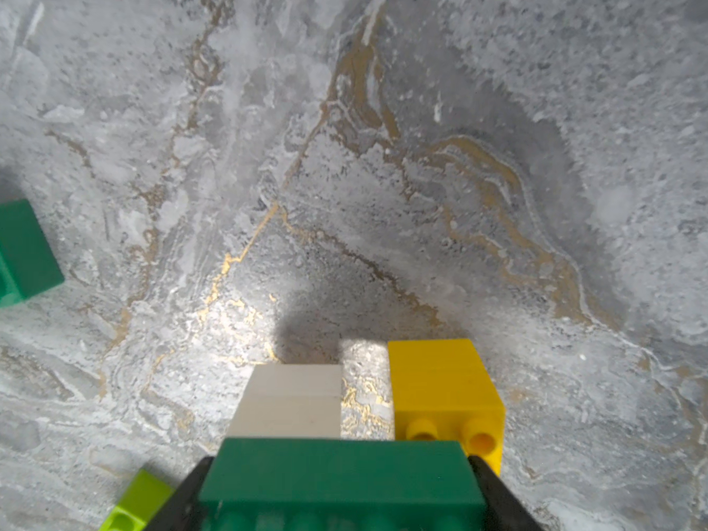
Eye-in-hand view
- Quick one: depth of point (521,510) in centimeters? Digits only.
= 7
- which one closer to camera, point (287,39) or point (588,327)?
= point (287,39)
- Point (49,20) is how far from the camera in centimeters? Digits only.
= 11
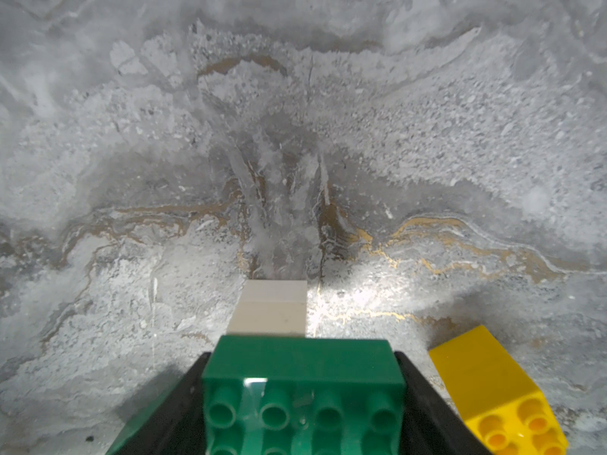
- Quick one: depth of point (555,82) in centimeters? Digits only.
= 10
- which one closer to camera, point (527,198) or point (363,429)?
= point (363,429)
- Point (15,95) is how far from the camera in centimeters? Digits only.
= 12
